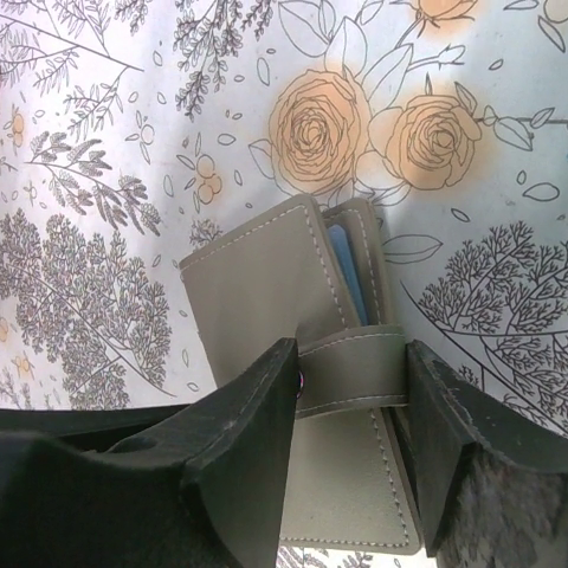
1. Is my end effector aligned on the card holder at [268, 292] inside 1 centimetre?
No.
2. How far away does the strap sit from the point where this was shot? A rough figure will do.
14 centimetres.
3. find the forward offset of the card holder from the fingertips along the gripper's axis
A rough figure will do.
2 centimetres.
